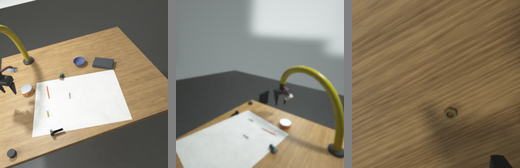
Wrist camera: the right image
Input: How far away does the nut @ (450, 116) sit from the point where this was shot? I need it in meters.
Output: 0.250
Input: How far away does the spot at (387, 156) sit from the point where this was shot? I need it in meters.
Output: 0.275
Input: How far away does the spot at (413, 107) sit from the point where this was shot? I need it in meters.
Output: 0.251
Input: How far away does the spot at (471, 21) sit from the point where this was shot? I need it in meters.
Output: 0.217
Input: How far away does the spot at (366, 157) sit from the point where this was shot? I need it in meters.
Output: 0.276
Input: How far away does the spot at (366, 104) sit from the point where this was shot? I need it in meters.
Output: 0.250
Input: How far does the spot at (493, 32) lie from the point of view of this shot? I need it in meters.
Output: 0.220
